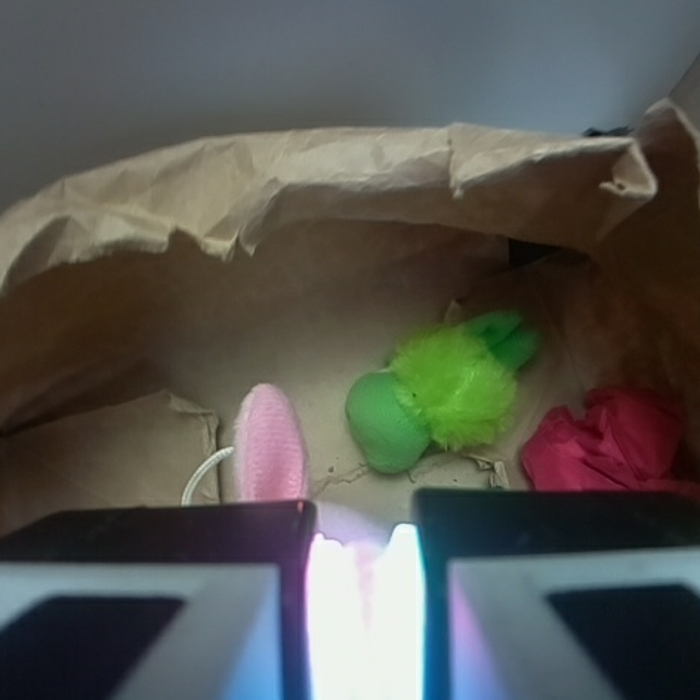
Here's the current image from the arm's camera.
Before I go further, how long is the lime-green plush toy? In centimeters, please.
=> My estimate is 6.5cm.
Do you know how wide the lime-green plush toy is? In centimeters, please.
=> Around 4.2cm across.
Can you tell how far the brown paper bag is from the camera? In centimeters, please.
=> The camera is 18.0cm from the brown paper bag.
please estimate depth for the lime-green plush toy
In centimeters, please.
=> Its depth is about 16.4cm.
